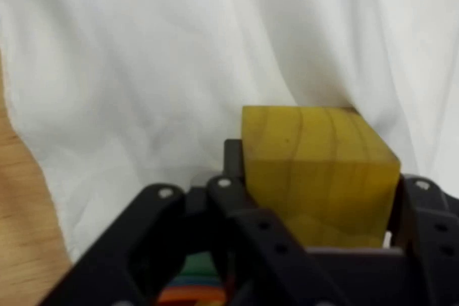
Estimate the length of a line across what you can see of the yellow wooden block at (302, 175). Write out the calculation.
True span ≈ 5.5 cm
Endpoints: (241, 174), (399, 179)
Span in the image = √((399 − 241)² + (179 − 174)²) = 158 px
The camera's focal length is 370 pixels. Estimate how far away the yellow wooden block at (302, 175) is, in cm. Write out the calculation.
Depth = focal length × true span / span in the image = 370 × 5.5 / 158 = 12.9 cm
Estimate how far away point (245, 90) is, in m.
0.18
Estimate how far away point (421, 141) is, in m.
0.21
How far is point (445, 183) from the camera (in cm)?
22.0
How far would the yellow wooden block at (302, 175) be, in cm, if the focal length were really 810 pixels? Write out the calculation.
Depth = focal length × true span / span in the image = 810 × 5.5 / 158 = 28.2 cm
